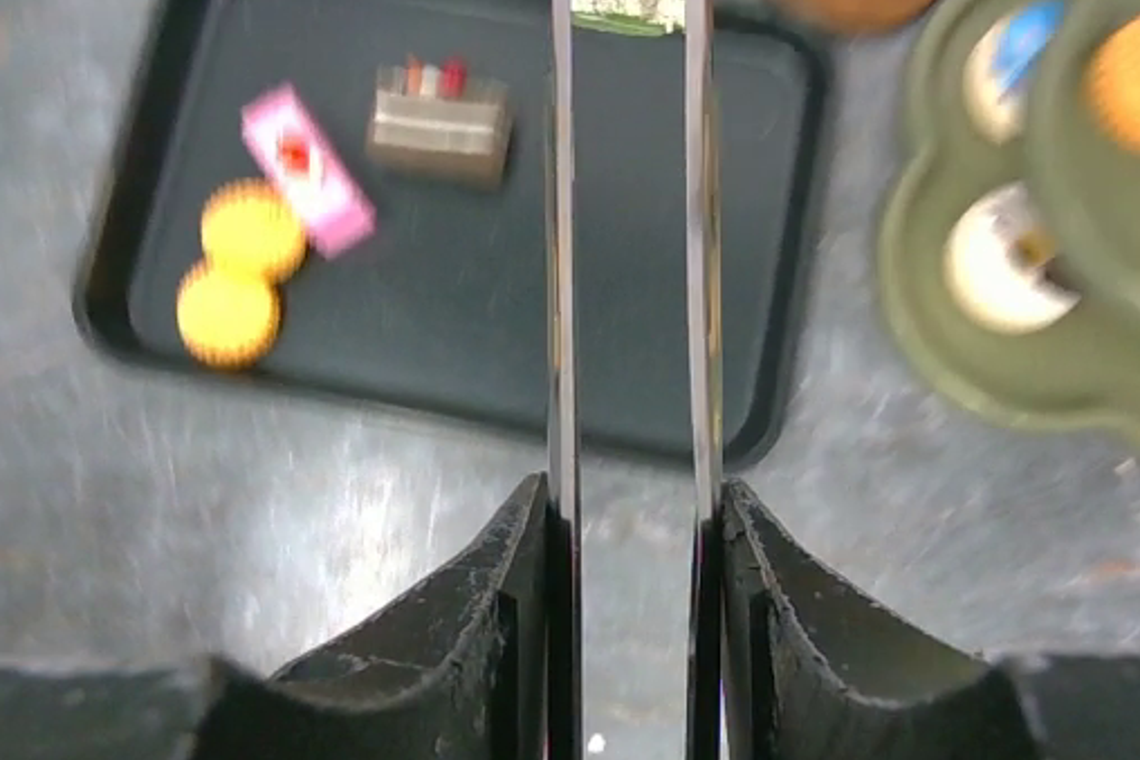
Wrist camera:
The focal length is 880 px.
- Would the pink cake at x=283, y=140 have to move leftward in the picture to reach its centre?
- No.
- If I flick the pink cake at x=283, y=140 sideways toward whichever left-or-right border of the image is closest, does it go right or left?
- Left.
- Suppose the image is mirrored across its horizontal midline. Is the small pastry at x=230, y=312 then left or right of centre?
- Left.
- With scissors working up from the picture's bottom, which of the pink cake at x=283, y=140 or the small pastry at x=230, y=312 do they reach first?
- The small pastry.
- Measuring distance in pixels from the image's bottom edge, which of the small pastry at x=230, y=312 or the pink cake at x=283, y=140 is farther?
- The pink cake.
